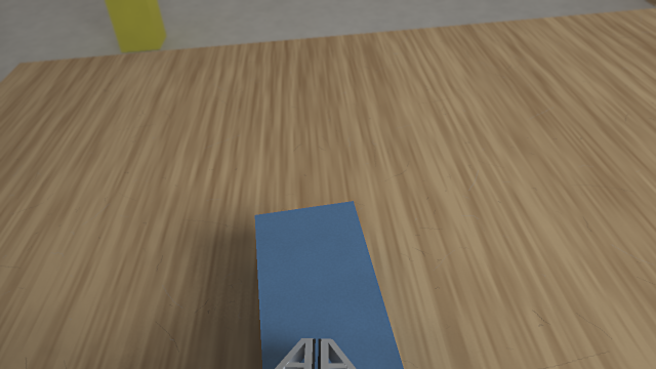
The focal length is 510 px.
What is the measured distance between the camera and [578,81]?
326mm

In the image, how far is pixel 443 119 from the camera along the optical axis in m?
0.300

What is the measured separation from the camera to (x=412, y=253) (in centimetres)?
21.5

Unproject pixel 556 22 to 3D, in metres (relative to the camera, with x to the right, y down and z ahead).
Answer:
(0.181, -0.129, 0.408)

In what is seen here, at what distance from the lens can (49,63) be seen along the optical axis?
1.337ft

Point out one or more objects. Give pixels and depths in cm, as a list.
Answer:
- block [321, 287]: 17.3 cm

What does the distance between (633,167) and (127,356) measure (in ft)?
0.794

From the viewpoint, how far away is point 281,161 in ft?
0.905

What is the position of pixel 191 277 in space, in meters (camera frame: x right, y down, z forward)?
(-0.057, 0.038, 0.212)

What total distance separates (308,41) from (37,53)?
2386mm

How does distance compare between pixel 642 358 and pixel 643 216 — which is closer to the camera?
pixel 642 358

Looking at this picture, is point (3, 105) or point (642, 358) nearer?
point (642, 358)

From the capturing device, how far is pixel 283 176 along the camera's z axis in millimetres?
264

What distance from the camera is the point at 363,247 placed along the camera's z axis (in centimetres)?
18.6

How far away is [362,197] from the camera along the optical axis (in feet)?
0.810

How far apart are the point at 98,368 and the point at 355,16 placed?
2.450 metres

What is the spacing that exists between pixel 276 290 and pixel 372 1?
8.694 feet

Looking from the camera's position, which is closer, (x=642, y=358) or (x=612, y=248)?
(x=642, y=358)
